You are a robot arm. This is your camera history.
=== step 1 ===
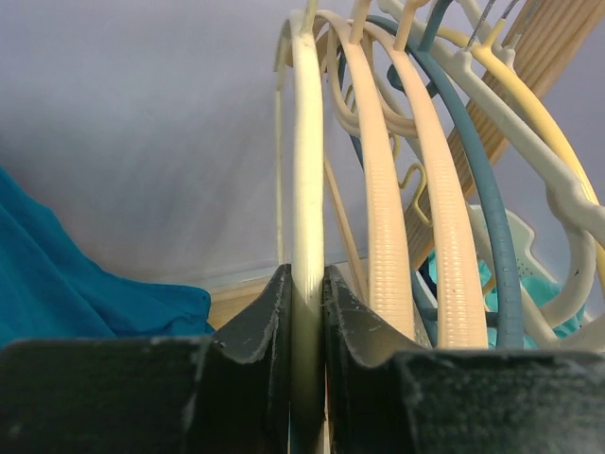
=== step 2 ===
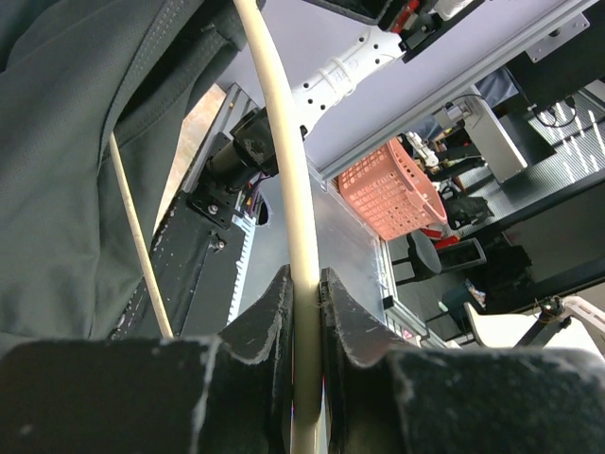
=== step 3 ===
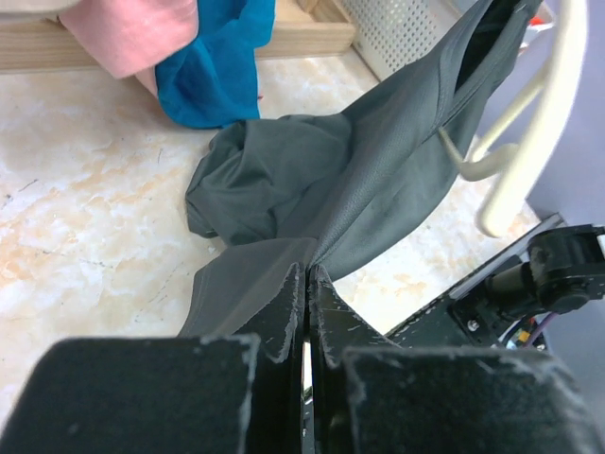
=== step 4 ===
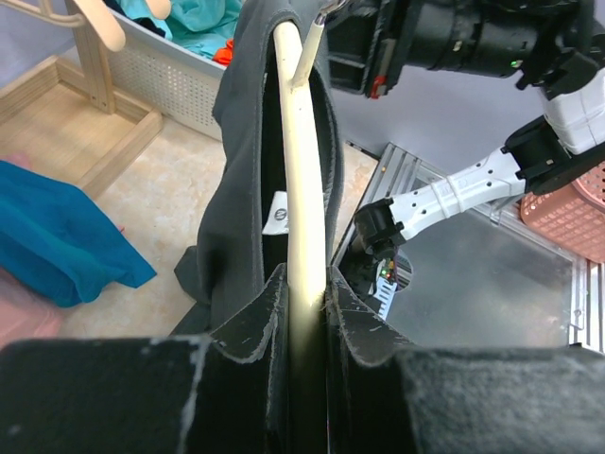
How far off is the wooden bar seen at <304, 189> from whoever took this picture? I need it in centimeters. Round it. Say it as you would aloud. Thirteen centimetres
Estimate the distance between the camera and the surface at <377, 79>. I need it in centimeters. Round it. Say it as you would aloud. Thirty centimetres
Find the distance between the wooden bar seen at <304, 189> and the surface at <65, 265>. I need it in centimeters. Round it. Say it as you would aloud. Thirty centimetres
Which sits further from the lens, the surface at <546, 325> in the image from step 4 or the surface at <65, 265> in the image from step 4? The surface at <546, 325> in the image from step 4
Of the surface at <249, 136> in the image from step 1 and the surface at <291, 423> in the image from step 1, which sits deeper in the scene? The surface at <249, 136> in the image from step 1
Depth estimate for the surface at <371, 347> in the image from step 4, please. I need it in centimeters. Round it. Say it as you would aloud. Seven centimetres
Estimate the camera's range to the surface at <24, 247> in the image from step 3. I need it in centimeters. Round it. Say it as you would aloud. Thirty-one centimetres
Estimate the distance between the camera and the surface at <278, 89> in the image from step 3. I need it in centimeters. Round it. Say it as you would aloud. Fifty-three centimetres
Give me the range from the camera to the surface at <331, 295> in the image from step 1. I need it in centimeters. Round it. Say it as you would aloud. Eleven centimetres
